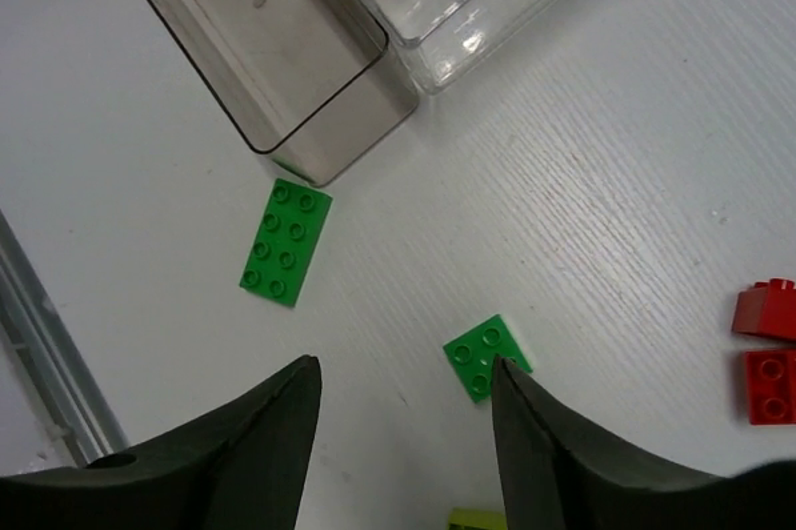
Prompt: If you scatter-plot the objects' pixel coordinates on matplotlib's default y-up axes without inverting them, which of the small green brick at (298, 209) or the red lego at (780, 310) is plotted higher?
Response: the red lego

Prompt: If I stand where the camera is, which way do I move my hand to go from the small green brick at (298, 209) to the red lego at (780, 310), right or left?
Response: right

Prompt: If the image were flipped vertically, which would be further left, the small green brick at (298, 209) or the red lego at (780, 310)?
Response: the small green brick

